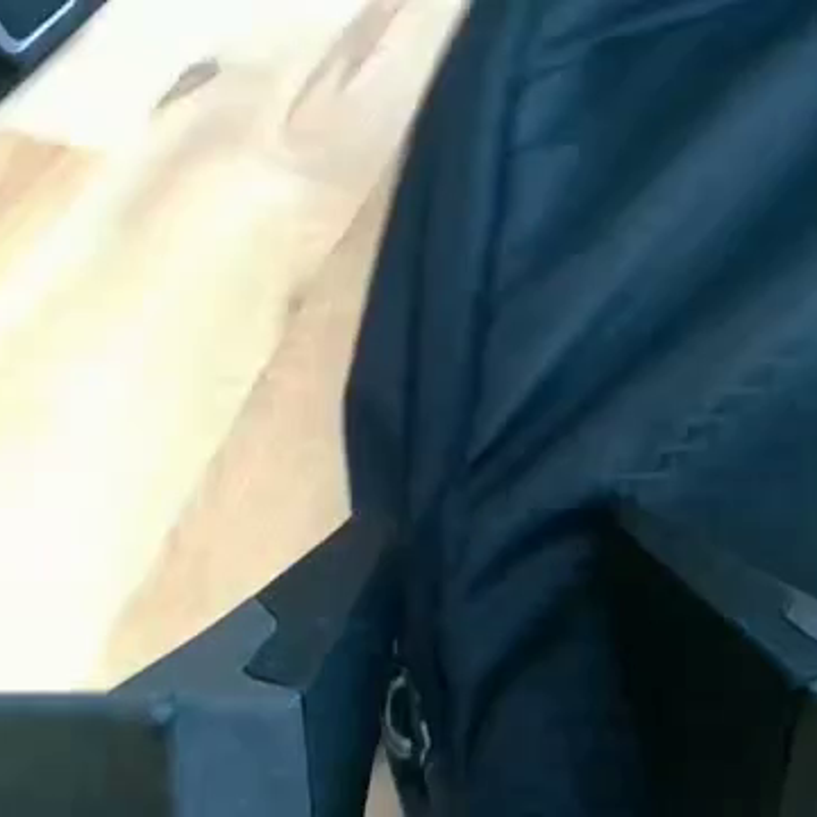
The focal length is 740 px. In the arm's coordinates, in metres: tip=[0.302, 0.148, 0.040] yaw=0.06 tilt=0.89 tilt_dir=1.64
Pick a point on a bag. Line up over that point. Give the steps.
Bag: pixel (500, 613)
Going straight down, the gripper lands at: (502, 542)
Gap right in the picture: about -0.001 m
Gap up in the picture: about -0.010 m
Picture right, in the arm's axes = (cos(yaw), sin(yaw)) = (cos(0.06), sin(0.06)) = (0.998, 0.060)
Picture up, in the arm's axes = (-sin(yaw), cos(yaw)) = (-0.060, 0.998)
Move = gap right * picture right + gap up * picture up = -0.001 * (0.998, 0.060) + (-0.010) * (-0.060, 0.998) = (0.000, -0.010) m
Goal = tip + move = (0.302, 0.148) + (0.000, -0.010) = (0.302, 0.138) m
Distance to move = sqrt(0.000^2 + (-0.010)^2) = 0.010 m
Lined up to begin with (within 0.02 m)? 0.010 < 0.02, so yes
